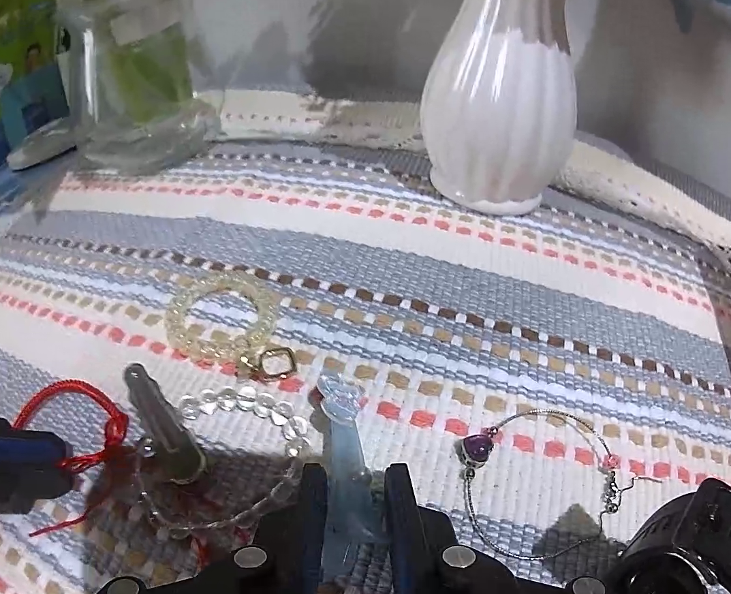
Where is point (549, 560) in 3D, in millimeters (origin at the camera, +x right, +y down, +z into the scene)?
(60, 81, 104)

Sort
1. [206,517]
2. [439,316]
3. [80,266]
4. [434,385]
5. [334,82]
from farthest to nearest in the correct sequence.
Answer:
[334,82] > [80,266] > [439,316] > [434,385] > [206,517]

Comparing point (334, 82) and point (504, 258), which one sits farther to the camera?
point (334, 82)

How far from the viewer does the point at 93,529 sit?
10.4 cm

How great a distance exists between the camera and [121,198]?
263 mm

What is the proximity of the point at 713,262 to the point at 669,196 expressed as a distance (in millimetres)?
61

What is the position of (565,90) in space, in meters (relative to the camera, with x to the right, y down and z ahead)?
(0.105, -0.115, 0.188)

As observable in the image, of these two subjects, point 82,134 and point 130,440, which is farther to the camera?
point 82,134

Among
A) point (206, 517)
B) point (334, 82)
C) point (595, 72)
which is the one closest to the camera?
point (206, 517)

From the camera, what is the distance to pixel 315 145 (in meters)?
0.31

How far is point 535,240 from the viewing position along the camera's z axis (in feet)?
0.75

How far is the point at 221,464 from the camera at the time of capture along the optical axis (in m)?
0.13

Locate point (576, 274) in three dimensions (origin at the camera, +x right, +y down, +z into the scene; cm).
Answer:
(11.4, -1.6, 20.9)

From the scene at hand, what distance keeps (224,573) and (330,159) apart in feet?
0.90

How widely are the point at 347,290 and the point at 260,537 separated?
0.13 m

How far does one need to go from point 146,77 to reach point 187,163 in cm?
8.0

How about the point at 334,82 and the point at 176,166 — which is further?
the point at 334,82

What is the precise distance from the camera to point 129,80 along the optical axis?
0.24 m

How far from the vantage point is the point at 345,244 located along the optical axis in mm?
216

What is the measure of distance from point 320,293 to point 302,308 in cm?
1.3

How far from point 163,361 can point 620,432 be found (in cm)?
19.0

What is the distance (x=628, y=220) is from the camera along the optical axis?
261 mm

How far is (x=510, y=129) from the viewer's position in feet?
0.65
